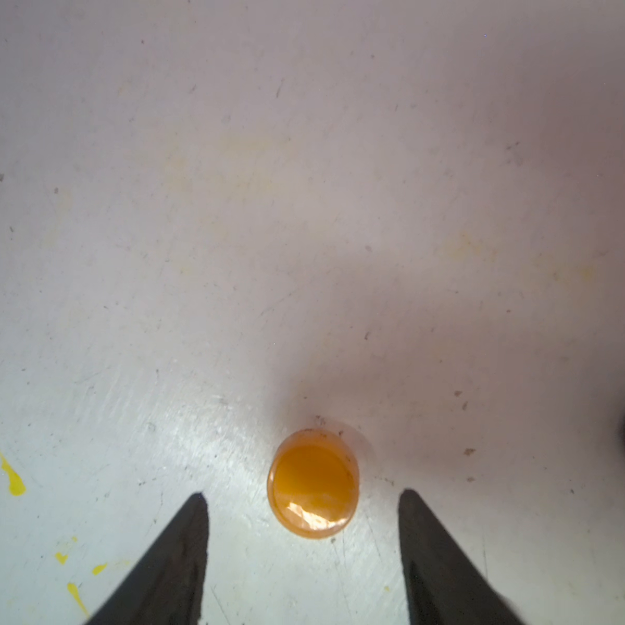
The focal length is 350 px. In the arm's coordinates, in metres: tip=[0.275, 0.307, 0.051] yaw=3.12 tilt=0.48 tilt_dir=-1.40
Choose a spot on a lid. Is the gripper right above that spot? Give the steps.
Lid: at (313, 485)
Where the gripper would land: (315, 470)
Error right in the image ≈ -0.001 m
Error up in the image ≈ -0.004 m
Image right, in the arm's axes = (cos(yaw), sin(yaw)) = (cos(3.12), sin(3.12)) = (-1.000, 0.022)
Image up, in the arm's axes = (-sin(yaw), cos(yaw)) = (-0.022, -1.000)
Move = error right × image right + error up × image up = -0.001 × (-1.000, 0.022) + (-0.004) × (-0.022, -1.000) = (0.001, 0.004) m
Target = tip + move = (0.275, 0.307) + (0.001, 0.004) = (0.276, 0.311) m
Distance to move = √(0.001² + 0.004²) = 0.004 m
Lined up (within 0.02 m)? 0.004 < 0.02, so yes
